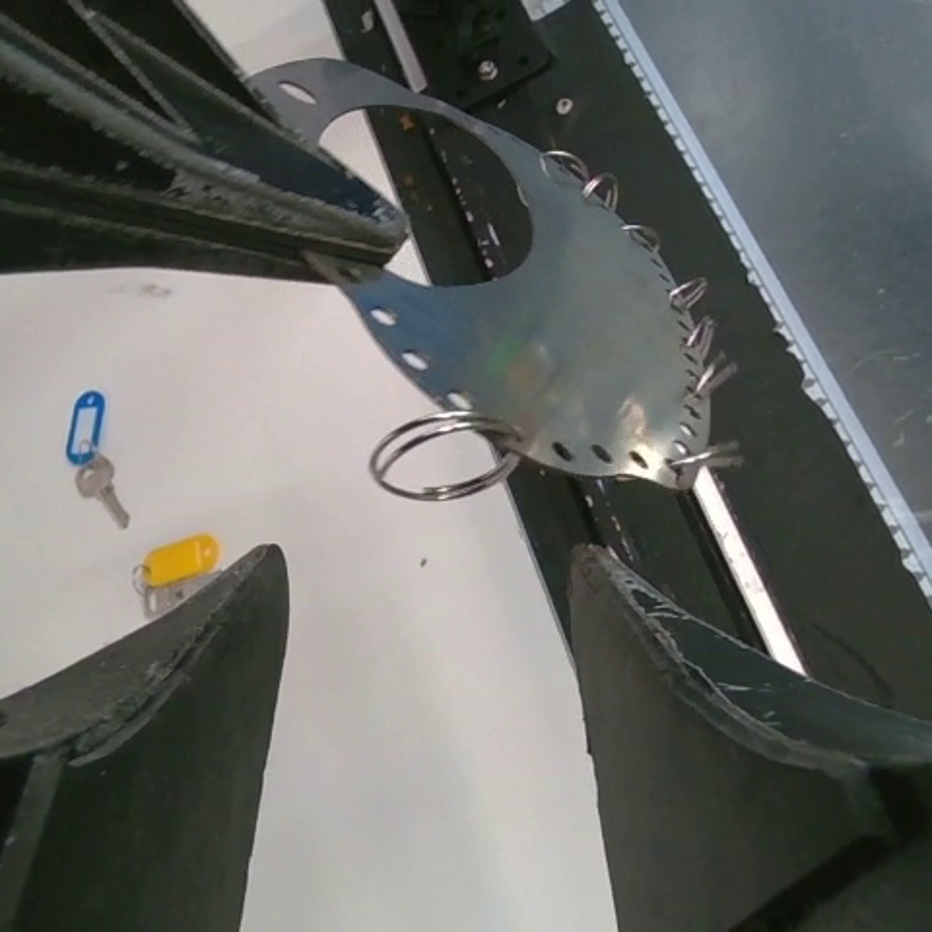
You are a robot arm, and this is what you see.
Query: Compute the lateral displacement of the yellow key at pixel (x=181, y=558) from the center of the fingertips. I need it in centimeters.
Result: About 14.2cm left.
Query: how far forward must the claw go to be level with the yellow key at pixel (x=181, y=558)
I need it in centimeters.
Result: Around 18.1cm to go.
